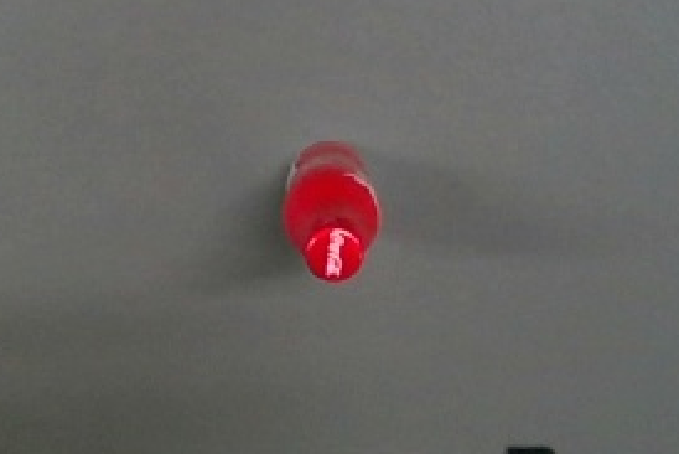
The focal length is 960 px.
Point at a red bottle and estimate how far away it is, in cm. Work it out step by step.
Position in the image: (328, 204)
Opposite edges: (283, 212), (377, 212)
Apparent size = 377 - 283 = 94 px
Physical size: about 4.8 cm
Depth = focal length * physical size / apparent size = 960 * 4.8 / 94 = 49.0 cm
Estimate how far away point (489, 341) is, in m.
0.636
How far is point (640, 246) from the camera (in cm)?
62.4
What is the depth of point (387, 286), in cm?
63.2
